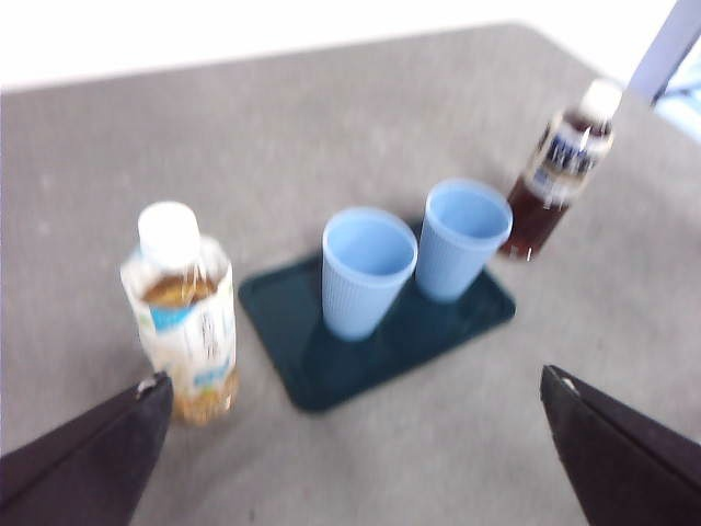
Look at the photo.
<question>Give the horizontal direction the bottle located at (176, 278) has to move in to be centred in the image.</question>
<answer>Right.</answer>
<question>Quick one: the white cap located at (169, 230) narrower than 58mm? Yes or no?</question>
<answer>Yes.</answer>
